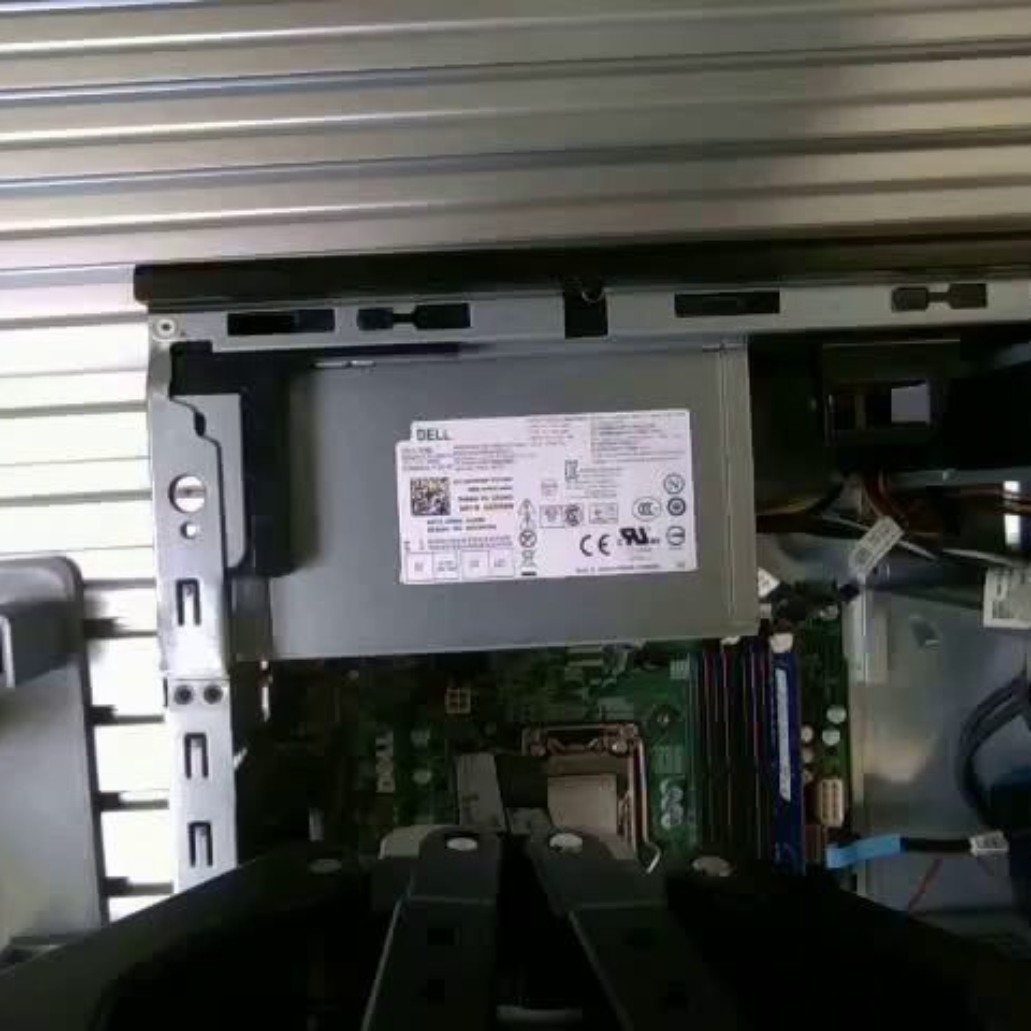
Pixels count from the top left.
(1) depth of the white label located at (492,518)
[centimeters] Just the number.
Solution: 22.3
(2) Distance of the green motherboard located at (387,748) from the lens? [centimeters] Just the number.
Solution: 36.7
(3) Is the white label located at (492,518)'s width under 2cm? Reply YES or NO.
Solution: NO
(4) how long is the thing, the white label located at (492,518)
[centimeters] Just the number.
Solution: 7.9
